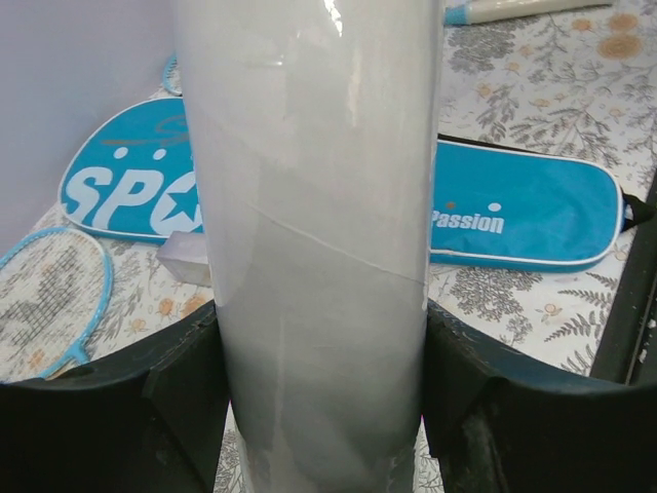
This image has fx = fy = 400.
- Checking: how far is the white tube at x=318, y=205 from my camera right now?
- 3.1in
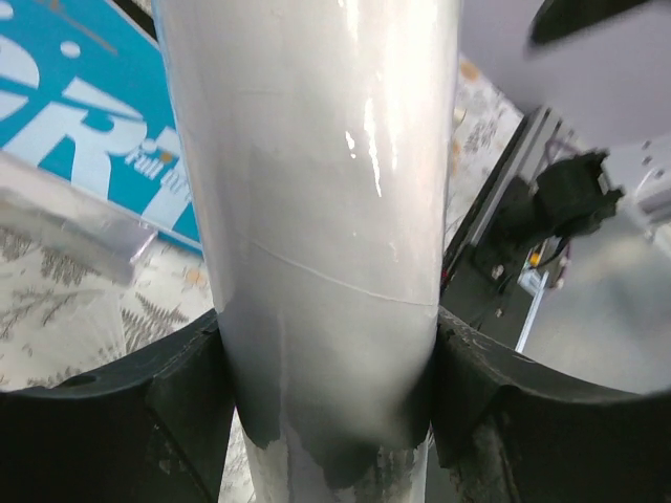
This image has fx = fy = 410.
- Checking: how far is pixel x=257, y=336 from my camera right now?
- 3.6in
